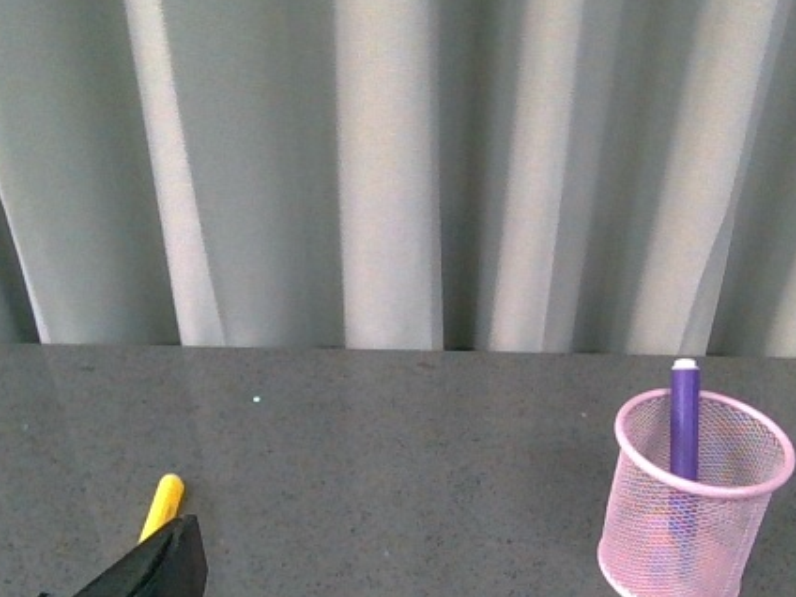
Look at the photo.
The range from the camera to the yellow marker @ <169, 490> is 47 cm.
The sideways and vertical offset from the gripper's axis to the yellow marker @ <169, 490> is 17 cm left and 22 cm down.
